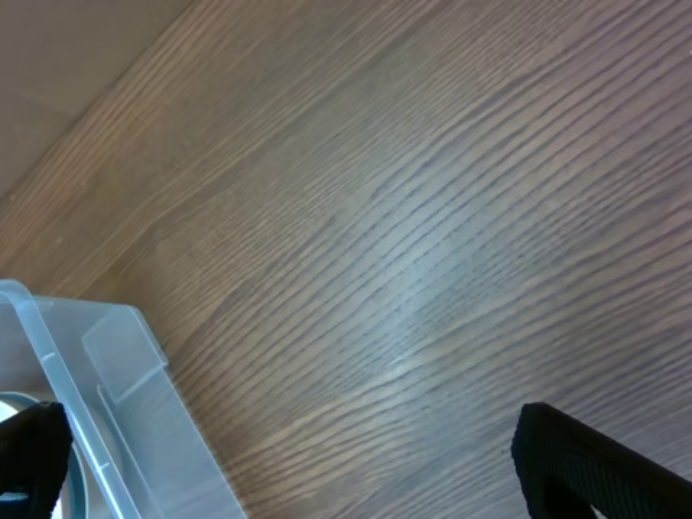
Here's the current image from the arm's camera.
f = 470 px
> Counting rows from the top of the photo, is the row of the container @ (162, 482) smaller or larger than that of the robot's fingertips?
The row number is larger for the container @ (162, 482).
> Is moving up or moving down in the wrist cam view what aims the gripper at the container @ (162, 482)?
Needs to go down.
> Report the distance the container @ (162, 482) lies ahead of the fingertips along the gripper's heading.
Around 22.5 centimetres to go.
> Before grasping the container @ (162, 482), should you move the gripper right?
no
